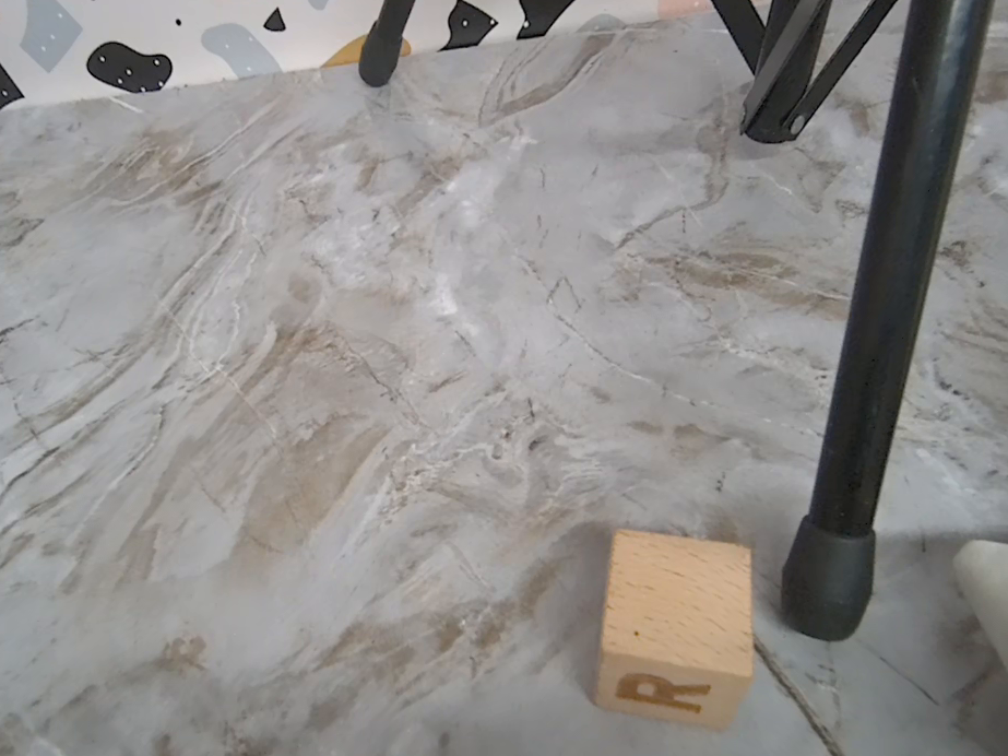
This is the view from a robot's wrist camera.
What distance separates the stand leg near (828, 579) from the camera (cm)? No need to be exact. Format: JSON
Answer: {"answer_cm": 16}
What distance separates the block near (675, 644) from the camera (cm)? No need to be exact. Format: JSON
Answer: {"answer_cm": 15}
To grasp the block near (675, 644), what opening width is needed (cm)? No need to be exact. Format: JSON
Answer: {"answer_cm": 3}
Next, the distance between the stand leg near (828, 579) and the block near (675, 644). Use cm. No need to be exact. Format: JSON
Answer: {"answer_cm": 4}
